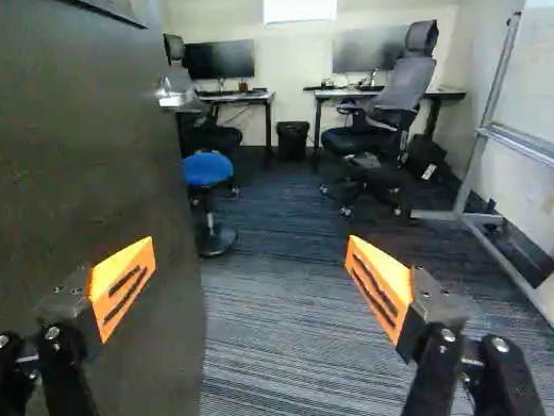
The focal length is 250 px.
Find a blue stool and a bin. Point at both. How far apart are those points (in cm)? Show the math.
Blue stool: pixel (208, 170), depth: about 135.4 cm
Bin: pixel (294, 132), depth: about 282.8 cm
Gap in the image plane: about 90.1 cm
Depth gap = 282.8 - 135.4 = 147.4 cm
Distance = sqrt(gap in the image plane^2 + depth gap^2) = sqrt(90.1^2 + 147.4^2) = 172.8 cm
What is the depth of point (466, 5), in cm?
212.9
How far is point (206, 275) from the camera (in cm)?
141.2
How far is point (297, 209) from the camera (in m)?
2.00
